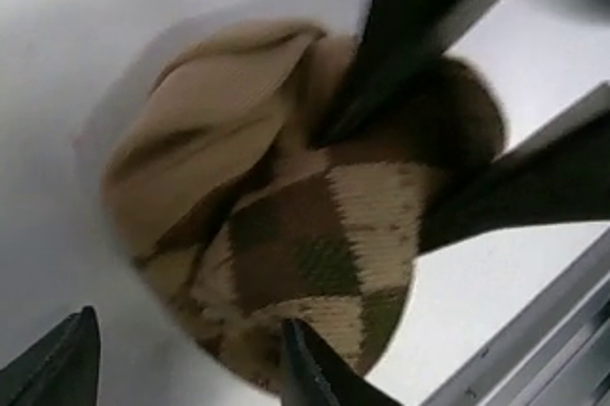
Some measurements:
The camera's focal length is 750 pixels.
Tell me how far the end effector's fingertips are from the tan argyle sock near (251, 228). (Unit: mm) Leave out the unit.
27
